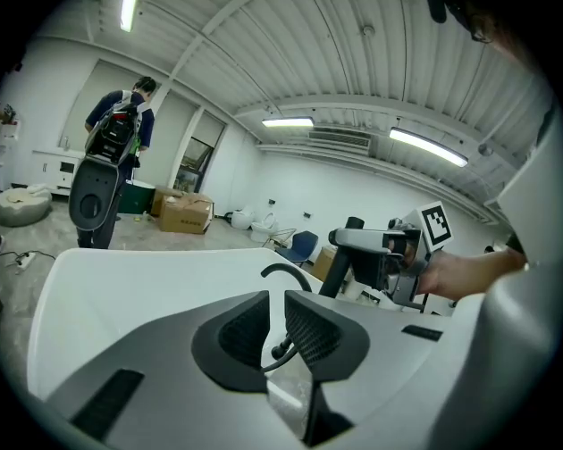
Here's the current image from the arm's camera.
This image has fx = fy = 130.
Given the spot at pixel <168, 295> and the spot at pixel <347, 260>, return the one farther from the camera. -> the spot at pixel <168, 295>
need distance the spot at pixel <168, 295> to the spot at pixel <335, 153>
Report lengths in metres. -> 3.30 m
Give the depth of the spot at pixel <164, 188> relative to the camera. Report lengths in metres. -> 2.04 m
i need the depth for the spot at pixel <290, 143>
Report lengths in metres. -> 3.29 m
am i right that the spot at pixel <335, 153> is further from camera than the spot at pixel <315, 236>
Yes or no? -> yes
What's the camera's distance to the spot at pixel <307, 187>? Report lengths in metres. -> 3.37 m
